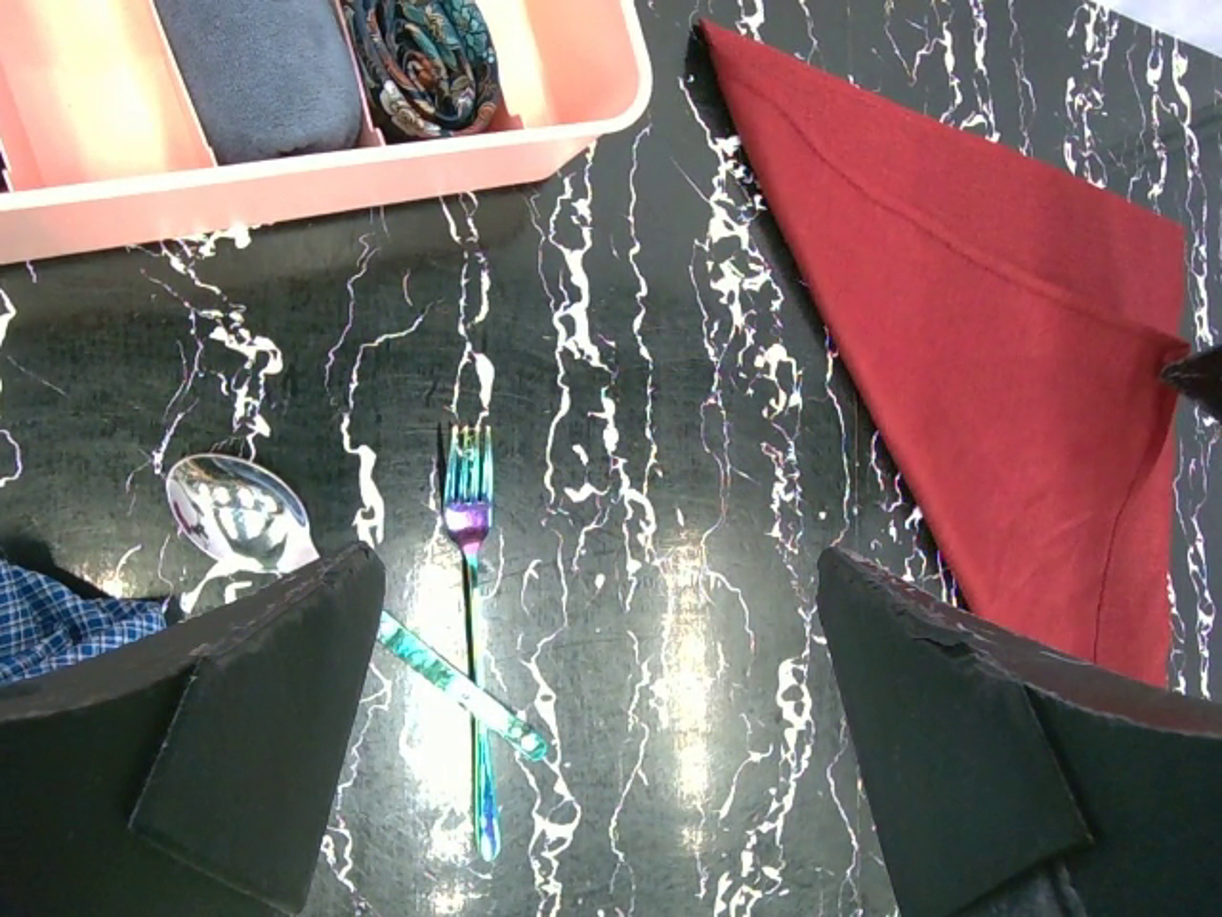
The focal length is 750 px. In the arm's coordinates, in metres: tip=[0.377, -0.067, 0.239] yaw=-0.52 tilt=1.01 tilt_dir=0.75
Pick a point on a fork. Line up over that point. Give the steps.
Fork: pixel (468, 467)
Where the gripper would land: (400, 537)
Gap right in the image ≈ 0.032 m
Gap up in the image ≈ 0.035 m
Image right, in the arm's axes = (cos(yaw), sin(yaw)) = (cos(-0.52), sin(-0.52)) = (0.868, -0.497)
Image up, in the arm's axes = (-sin(yaw), cos(yaw)) = (0.497, 0.868)
Move = gap right * image right + gap up * image up = 0.032 * (0.868, -0.497) + 0.035 * (0.497, 0.868) = (0.045, 0.014) m
Goal = tip + move = (0.377, -0.067) + (0.045, 0.014) = (0.422, -0.053) m
Distance to move = sqrt(0.045^2 + 0.014^2) = 0.047 m
Lined up to begin with (within 0.02 m)? 0.047 >= 0.02, so no
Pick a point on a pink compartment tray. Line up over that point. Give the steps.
Pink compartment tray: pixel (575, 62)
Where the gripper would land: (400, 537)
Gap right in the image ≈ 0.066 m
Gap up in the image ≈ 0.231 m
Image right, in the arm's axes = (cos(yaw), sin(yaw)) = (cos(-0.52), sin(-0.52)) = (0.868, -0.497)
Image up, in the arm's axes = (-sin(yaw), cos(yaw)) = (0.497, 0.868)
Move = gap right * image right + gap up * image up = 0.066 * (0.868, -0.497) + 0.231 * (0.497, 0.868) = (0.172, 0.168) m
Goal = tip + move = (0.377, -0.067) + (0.172, 0.168) = (0.549, 0.101) m
Distance to move = sqrt(0.172^2 + 0.168^2) = 0.240 m
Lined up to begin with (within 0.02 m)? 0.240 >= 0.02, so no
